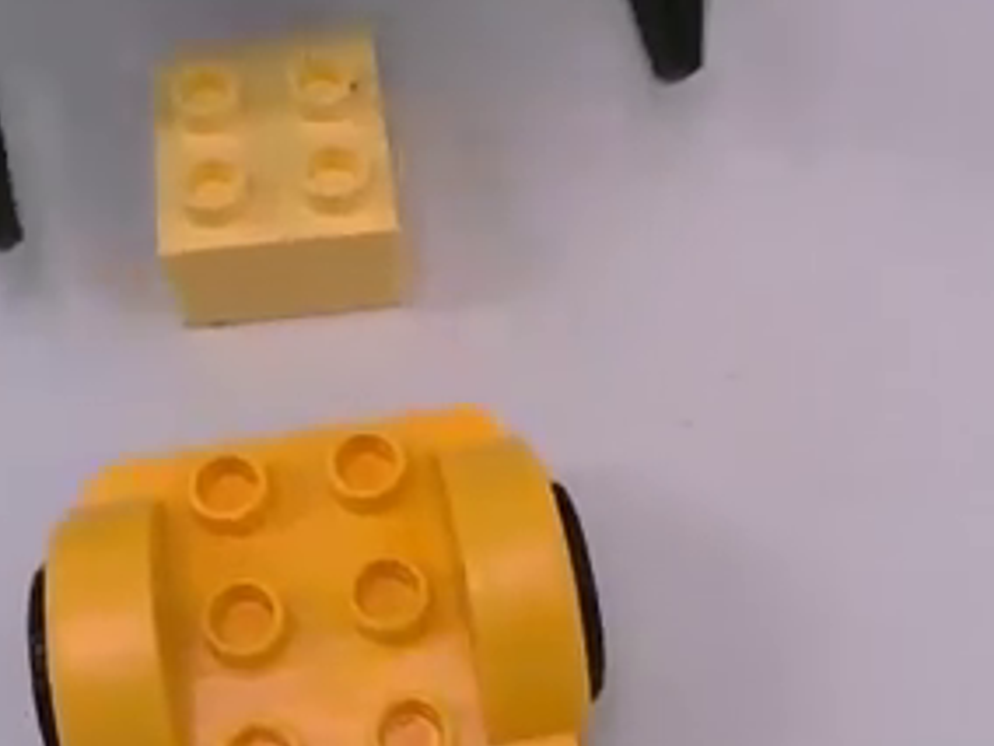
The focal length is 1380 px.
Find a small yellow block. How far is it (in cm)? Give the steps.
Pixel: (271, 152)
Edges: (254, 46), (291, 313)
Size in the image = sqrt((291 - 254)^2 + (313 - 46)^2) = 270 px
Real size ≈ 4.0 cm
Distance from the camera = focal length * real size / size in the image = 1380 * 4.0 / 270 = 20.4 cm
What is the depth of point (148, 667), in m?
0.141
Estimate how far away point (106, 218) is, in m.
0.207
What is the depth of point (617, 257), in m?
0.204
